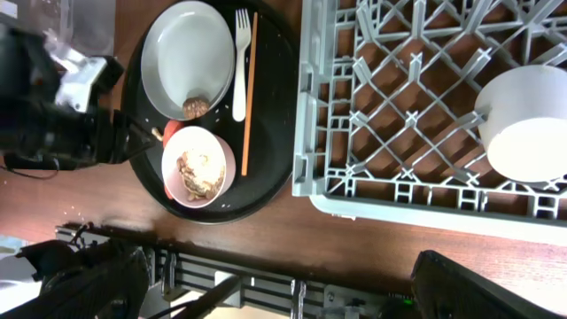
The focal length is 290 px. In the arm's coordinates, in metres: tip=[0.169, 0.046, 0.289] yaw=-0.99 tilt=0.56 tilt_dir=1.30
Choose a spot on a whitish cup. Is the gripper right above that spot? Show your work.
Whitish cup: pixel (527, 125)
Spot straight below the gripper: (370, 184)
Error right in the picture ≈ 0.123 m
Error up in the picture ≈ 0.060 m
Picture right, in the arm's axes = (cos(yaw), sin(yaw)) = (cos(-0.99), sin(-0.99)) = (0.549, -0.836)
Picture up, in the arm's axes = (-sin(yaw), cos(yaw)) = (0.836, 0.549)
Move = error right × picture right + error up × picture up = 0.123 × (0.549, -0.836) + 0.060 × (0.836, 0.549) = (0.118, -0.070) m
Goal = tip + move = (0.169, 0.046) + (0.118, -0.070) = (0.287, -0.024) m
Length of the move = √(0.118² + (-0.070)²) = 0.137 m
Lined up (within 0.02 m)? 0.137 ≥ 0.02, so no
